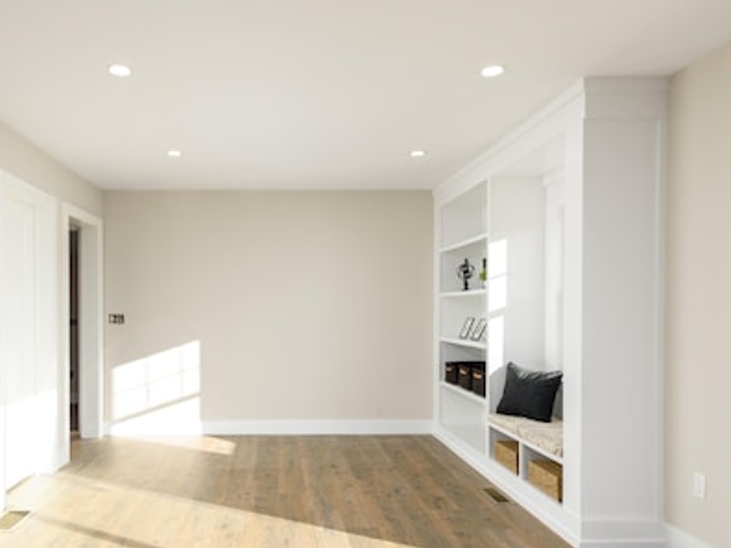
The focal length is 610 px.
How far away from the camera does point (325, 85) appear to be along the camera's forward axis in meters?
3.39

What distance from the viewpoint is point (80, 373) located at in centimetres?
568

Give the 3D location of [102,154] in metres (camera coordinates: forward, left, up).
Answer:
(4.58, 2.04, 0.93)

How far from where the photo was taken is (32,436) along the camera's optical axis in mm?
4395

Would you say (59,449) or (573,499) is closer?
(573,499)

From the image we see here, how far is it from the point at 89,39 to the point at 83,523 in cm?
270

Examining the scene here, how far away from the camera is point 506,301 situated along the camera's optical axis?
499 cm

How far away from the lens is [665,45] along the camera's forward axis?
10.3 feet

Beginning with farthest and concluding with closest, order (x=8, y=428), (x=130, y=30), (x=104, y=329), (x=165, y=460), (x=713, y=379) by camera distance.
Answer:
(x=104, y=329), (x=165, y=460), (x=8, y=428), (x=713, y=379), (x=130, y=30)

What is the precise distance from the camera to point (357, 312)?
632 cm

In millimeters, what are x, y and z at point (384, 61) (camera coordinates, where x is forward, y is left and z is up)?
(3106, -79, 1031)

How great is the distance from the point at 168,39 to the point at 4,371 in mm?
2695

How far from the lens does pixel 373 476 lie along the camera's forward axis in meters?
4.68

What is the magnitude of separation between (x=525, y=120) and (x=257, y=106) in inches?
68.9

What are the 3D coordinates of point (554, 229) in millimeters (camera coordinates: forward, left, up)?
(4929, -1406, 324)

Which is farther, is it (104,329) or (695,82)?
(104,329)

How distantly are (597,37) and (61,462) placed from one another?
4647mm

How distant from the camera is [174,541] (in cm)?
321

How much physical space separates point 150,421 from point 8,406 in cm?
194

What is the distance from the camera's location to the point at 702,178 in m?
3.31

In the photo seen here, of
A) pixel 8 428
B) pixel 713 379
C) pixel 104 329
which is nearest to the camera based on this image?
pixel 713 379

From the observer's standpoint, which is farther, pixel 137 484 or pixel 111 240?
pixel 111 240

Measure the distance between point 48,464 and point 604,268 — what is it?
13.6 feet
